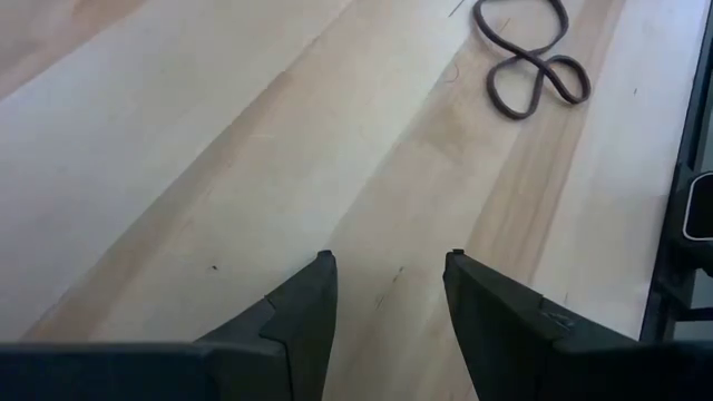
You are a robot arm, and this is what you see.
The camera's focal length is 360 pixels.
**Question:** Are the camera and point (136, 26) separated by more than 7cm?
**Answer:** Yes.

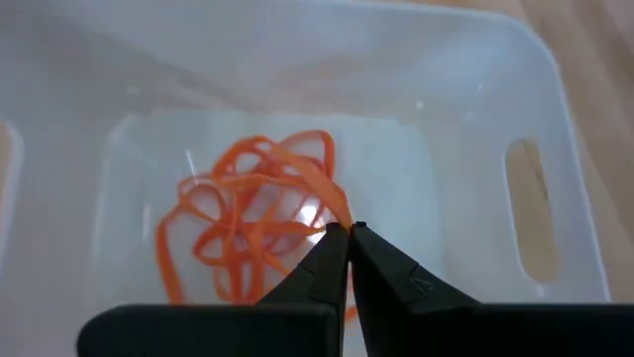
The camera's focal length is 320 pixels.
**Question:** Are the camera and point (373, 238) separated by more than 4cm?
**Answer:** Yes.

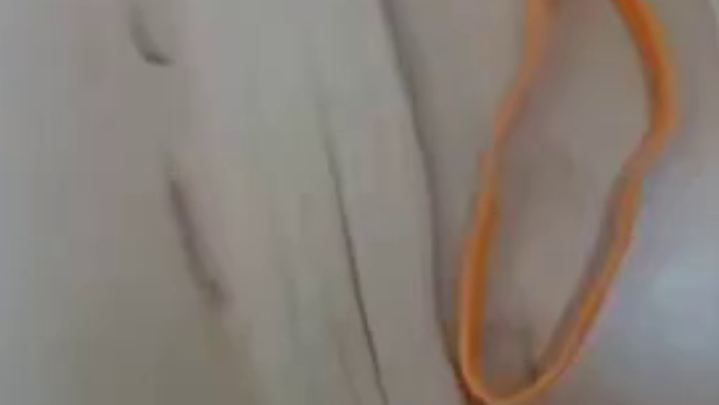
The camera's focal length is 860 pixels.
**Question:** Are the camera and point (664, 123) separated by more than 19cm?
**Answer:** No.

